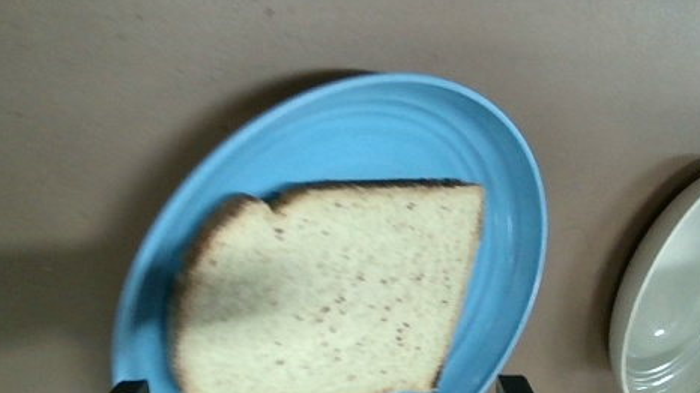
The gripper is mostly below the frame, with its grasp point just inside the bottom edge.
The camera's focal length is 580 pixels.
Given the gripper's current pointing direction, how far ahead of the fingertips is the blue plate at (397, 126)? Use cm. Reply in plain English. Estimated 9 cm.
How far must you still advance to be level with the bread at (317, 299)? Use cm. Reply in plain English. About 8 cm, forward only.
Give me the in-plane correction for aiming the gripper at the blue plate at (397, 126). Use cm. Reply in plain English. The move is 2 cm to the right and 7 cm up.
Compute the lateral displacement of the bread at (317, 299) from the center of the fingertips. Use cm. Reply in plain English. Should be 1 cm to the left.
